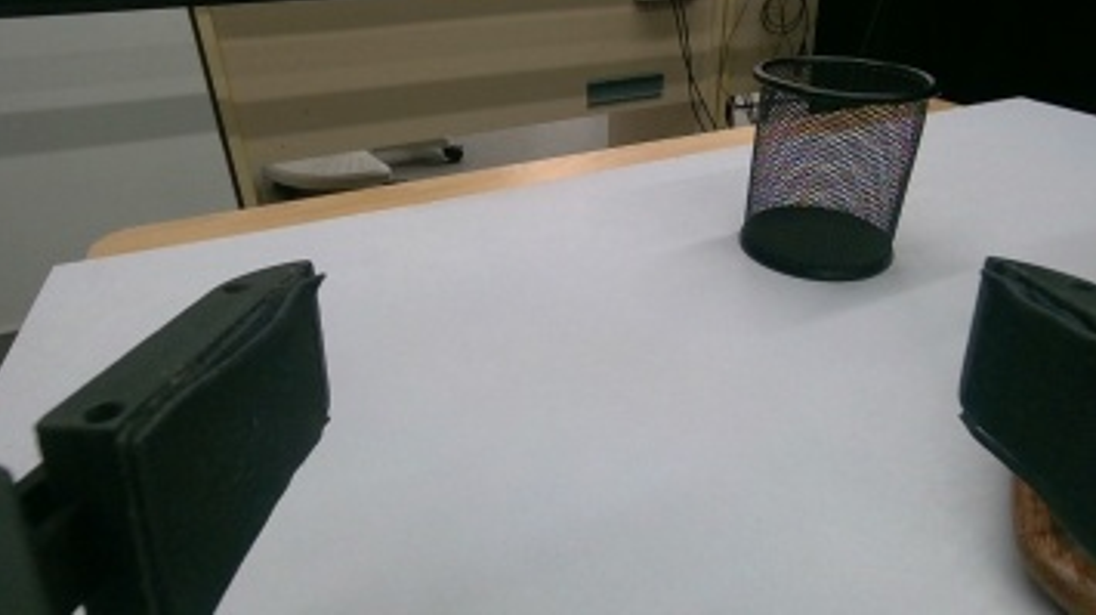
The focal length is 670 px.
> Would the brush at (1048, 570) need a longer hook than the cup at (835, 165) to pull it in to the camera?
no
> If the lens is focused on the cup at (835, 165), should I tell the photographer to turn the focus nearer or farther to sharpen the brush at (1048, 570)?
nearer
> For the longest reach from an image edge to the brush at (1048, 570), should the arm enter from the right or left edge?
left
